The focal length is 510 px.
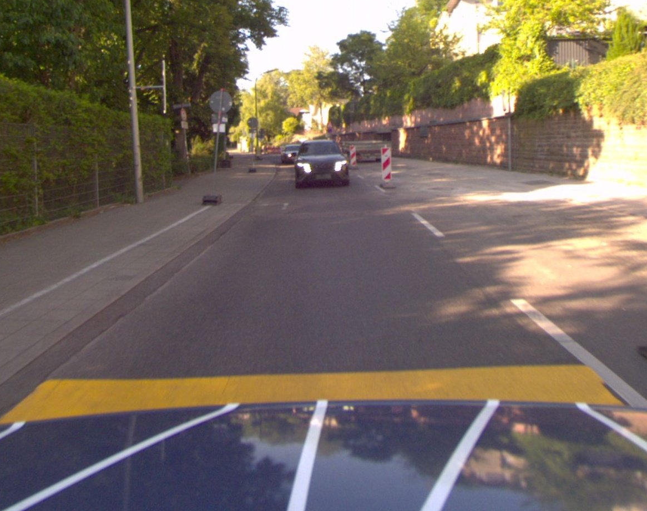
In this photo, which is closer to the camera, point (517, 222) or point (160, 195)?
point (517, 222)

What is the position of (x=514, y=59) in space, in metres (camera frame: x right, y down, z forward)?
(8.24, -8.38, 20.50)

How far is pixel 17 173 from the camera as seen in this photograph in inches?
334

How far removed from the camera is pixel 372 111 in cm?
4919

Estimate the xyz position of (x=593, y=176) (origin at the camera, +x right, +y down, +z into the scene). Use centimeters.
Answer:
(796, -234, 1476)

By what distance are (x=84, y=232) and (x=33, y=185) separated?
1.22 metres

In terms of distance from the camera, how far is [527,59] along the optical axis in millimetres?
20312

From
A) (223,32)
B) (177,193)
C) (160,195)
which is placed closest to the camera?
(160,195)

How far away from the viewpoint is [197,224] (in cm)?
1049

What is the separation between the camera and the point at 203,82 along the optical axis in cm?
2873

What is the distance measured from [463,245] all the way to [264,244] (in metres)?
3.25

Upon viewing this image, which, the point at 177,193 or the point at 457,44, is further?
the point at 457,44

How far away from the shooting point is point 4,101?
796 cm

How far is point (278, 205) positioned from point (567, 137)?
9720 millimetres

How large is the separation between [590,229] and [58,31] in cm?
1114

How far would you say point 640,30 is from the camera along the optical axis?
18.1 m

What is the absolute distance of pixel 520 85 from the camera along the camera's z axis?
62.6ft

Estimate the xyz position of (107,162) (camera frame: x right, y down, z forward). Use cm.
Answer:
(-521, -225, 1196)

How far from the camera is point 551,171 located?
17247 millimetres

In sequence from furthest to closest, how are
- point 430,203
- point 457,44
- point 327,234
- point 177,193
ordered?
point 457,44, point 177,193, point 430,203, point 327,234

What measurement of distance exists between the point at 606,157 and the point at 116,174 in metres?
13.3

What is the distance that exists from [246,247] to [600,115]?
11.4 m

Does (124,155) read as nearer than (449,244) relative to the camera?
No
